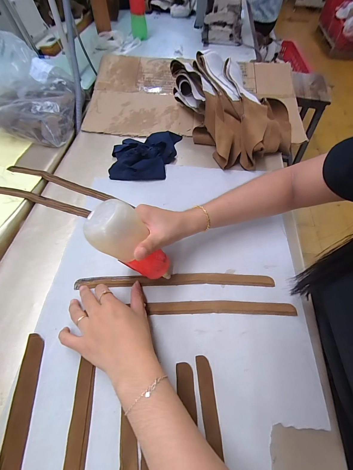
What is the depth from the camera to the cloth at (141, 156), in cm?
50.8
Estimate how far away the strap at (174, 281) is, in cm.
35.8
